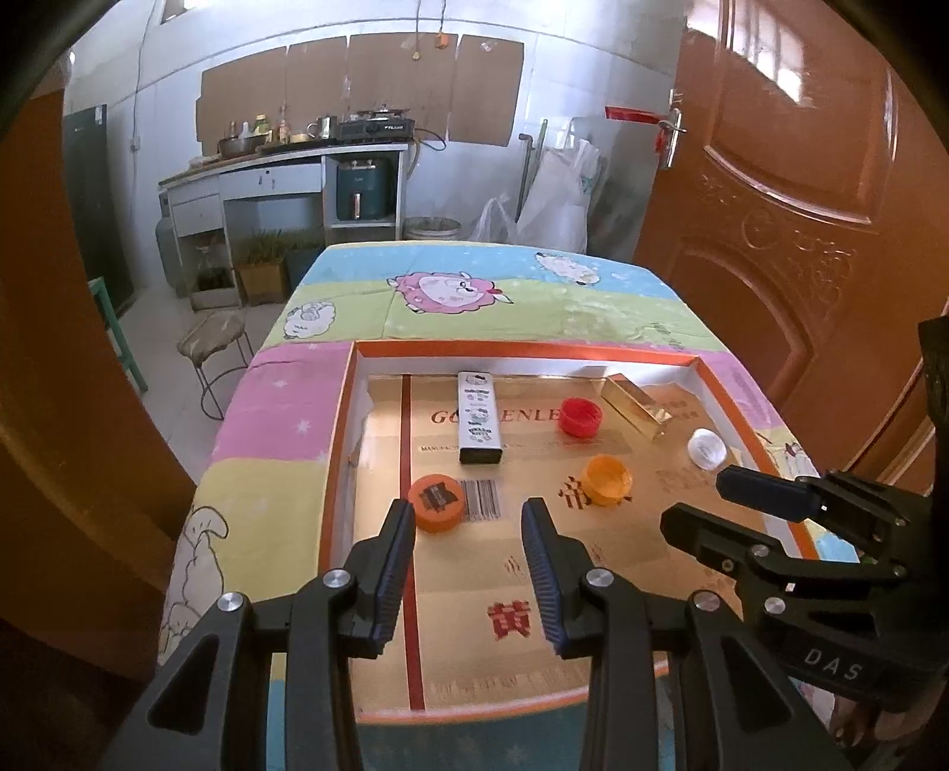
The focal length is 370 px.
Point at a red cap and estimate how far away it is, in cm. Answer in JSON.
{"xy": [581, 419], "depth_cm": 24.4}
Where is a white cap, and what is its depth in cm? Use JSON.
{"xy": [706, 451], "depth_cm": 22.3}
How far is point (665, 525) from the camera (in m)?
0.135
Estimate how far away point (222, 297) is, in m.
1.487
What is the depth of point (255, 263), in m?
1.419
